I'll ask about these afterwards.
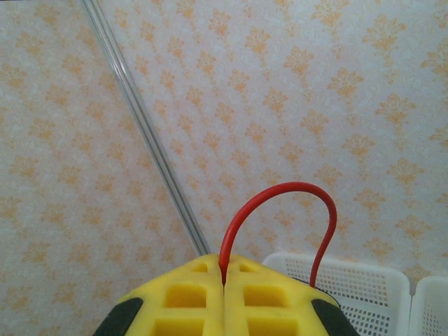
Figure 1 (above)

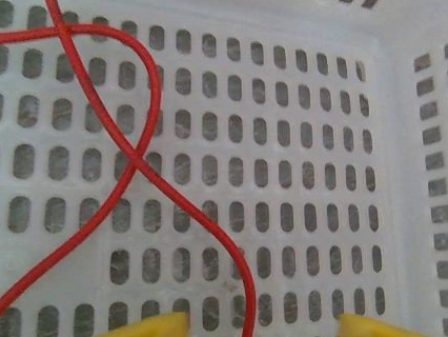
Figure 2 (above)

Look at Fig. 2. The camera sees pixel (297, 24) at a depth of 0.163 m.
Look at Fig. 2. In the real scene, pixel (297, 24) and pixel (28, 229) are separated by 0.120 m, point to point.
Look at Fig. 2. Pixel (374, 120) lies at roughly 0.166 m from the camera.
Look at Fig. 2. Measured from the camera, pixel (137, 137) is 0.138 m away.
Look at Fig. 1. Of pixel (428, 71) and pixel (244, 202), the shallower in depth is pixel (428, 71).
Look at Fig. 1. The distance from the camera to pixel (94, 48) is 0.743 m.
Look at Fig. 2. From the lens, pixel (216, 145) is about 0.145 m away.
